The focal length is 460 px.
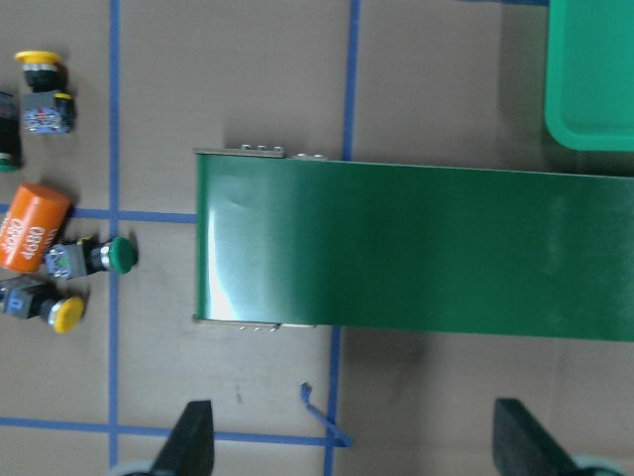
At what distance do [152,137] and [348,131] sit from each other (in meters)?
0.202

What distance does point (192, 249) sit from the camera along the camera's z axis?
0.484m

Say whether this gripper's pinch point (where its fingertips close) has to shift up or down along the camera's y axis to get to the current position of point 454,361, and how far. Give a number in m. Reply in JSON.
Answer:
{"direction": "down", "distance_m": 0.075}

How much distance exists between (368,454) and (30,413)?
0.377 m

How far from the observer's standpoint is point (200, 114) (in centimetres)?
46.9

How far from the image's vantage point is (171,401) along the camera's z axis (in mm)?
502

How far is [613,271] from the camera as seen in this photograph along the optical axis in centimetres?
41.1

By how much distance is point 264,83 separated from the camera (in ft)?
1.527

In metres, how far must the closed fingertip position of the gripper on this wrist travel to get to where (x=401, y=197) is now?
0.267

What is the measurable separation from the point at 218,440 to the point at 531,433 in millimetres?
455

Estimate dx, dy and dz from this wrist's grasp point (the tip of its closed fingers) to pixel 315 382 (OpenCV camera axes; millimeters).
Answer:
(-18, 99, 338)

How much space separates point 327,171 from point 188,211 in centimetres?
16.7

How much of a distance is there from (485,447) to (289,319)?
27.8 centimetres

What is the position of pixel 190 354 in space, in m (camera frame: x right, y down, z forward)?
(-0.141, 0.127, 0.496)

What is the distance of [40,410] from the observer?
0.505 m

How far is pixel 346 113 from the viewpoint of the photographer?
46.7 centimetres

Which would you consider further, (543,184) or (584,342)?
(584,342)

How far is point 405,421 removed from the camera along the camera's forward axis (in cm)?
50.3

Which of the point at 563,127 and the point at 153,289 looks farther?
the point at 153,289

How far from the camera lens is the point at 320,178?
1.321ft

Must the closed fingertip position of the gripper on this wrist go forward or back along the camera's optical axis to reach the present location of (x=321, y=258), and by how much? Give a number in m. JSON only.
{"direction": "forward", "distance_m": 0.250}

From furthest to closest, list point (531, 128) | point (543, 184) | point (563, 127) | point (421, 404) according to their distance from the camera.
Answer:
point (421, 404) > point (531, 128) > point (563, 127) > point (543, 184)

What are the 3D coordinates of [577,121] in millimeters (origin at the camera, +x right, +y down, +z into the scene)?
(260, -118, 465)

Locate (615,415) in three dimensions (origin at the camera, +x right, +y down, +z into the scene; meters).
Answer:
(0.323, 0.195, 0.501)

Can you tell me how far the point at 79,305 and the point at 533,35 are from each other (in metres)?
0.540

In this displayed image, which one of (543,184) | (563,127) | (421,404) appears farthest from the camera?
(421,404)

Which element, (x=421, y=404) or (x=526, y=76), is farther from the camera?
(x=421, y=404)
